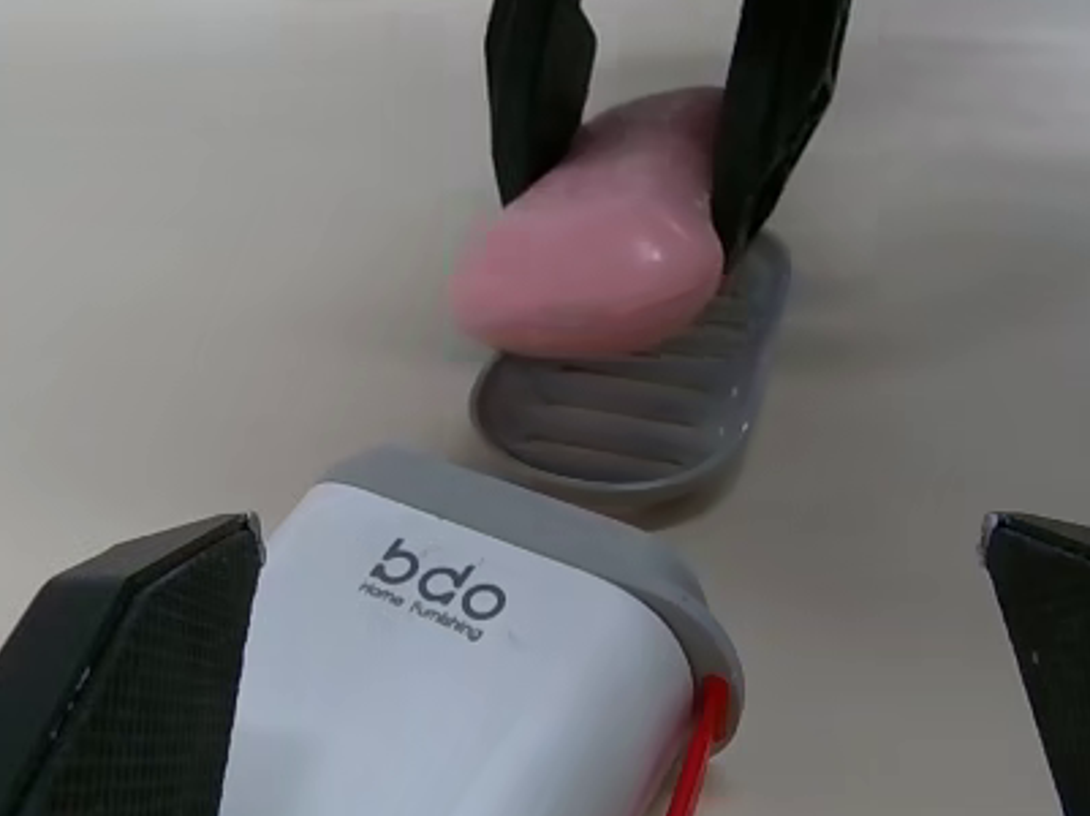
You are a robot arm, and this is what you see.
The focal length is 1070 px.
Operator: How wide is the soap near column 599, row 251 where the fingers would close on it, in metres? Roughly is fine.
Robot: 0.04 metres
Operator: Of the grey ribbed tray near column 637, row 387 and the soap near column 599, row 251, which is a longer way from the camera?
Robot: the grey ribbed tray
